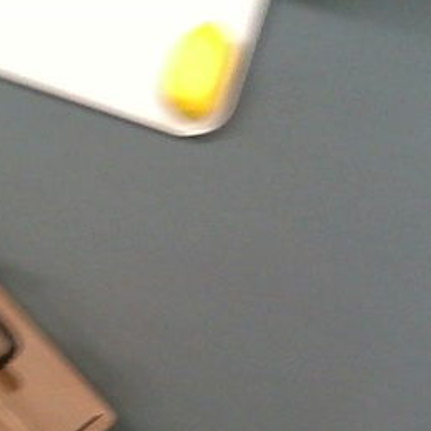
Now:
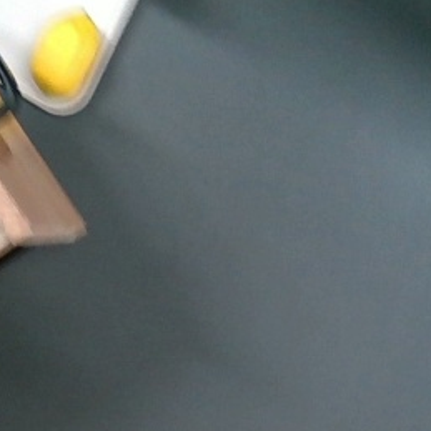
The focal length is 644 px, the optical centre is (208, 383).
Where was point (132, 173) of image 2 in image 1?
[285, 186]
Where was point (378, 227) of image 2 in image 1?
out of view
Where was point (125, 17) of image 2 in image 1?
[259, 18]
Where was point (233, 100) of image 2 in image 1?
[391, 83]
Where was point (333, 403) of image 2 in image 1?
out of view
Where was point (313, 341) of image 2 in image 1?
out of view
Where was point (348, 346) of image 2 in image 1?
out of view
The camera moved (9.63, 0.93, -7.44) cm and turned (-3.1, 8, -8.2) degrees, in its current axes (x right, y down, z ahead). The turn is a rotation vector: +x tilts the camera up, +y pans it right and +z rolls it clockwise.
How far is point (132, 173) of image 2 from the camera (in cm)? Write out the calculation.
Same point in image 1: (285, 186)
Lens distortion: small
Corrected for the turn = (285, 186) rotated by (3.1, -8, 8.2) degrees = (226, 156)
Disparity in x = 226 - 132 = 94 px
Pixels from centre = 226 - 208 = 18 px
Depth = (focal length * move right - pixels from centre * move ahead) / disparity = (644 * 9.63 - 18 * (-7.44)) / 94 = (6201.72 - (-133.92)) / 94 = 6335.64 / 94 = 67.4 cm
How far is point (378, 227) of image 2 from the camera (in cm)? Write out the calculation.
Same point in image 1: out of view, so can't triangulate
Depth by eye ≈ 67.6 cm
